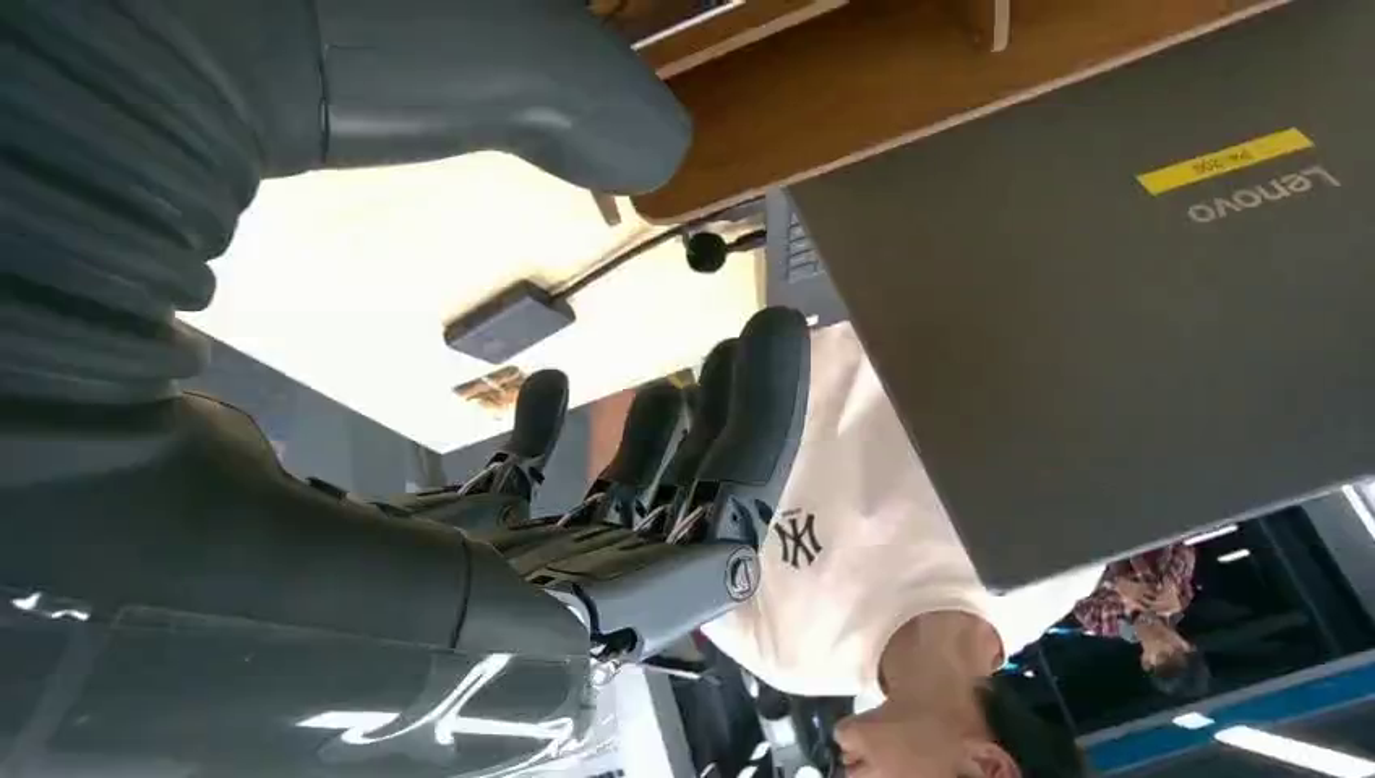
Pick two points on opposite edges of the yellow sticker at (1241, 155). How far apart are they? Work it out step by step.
Physical span ≈ 7.6 cm
Opposite edges: (1142, 186), (1306, 136)
Span in pixels = sqrt((1306 - 1142)^2 + (186 - 136)^2) = 171 px
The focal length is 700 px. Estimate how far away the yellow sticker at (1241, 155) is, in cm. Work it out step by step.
Depth = focal length * physical span / span in pixels = 700 * 7.6 / 171 = 31.1 cm
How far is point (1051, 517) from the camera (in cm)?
24.8
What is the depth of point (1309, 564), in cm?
494.0
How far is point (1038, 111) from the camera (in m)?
0.350
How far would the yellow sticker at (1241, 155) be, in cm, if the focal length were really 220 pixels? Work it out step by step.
Depth = focal length * physical span / span in pixels = 220 * 7.6 / 171 = 9.8 cm
